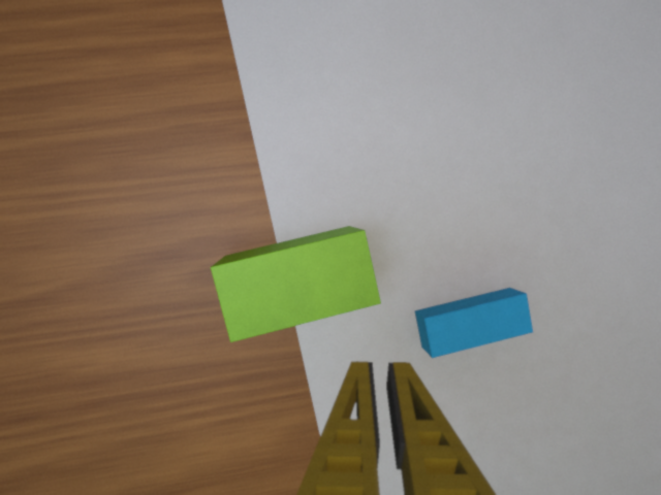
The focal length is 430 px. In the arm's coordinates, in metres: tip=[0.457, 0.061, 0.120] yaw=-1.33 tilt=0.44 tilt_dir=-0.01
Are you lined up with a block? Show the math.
Block: pixel (295, 282)
Spot straight below the gripper: (322, 275)
Offset right in the image ≈ -0.014 m
Offset up in the image ≈ -0.004 m
Image right, in the arm's axes = (cos(yaw), sin(yaw)) = (cos(-1.33), sin(-1.33)) = (0.238, -0.971)
Image up, in the arm's axes = (-sin(yaw), cos(yaw)) = (0.971, 0.238)
Move = offset right * image right + offset up * image up = -0.014 * (0.238, -0.971) + (-0.004) * (0.971, 0.238) = (-0.007, 0.013) m
New position = tip + move = (0.457, 0.061) + (-0.007, 0.013) = (0.450, 0.074) m
Distance to move = sqrt((-0.007)^2 + 0.013^2) = 0.015 m
Lined up (within 0.02 m)? 0.015 < 0.02, so yes
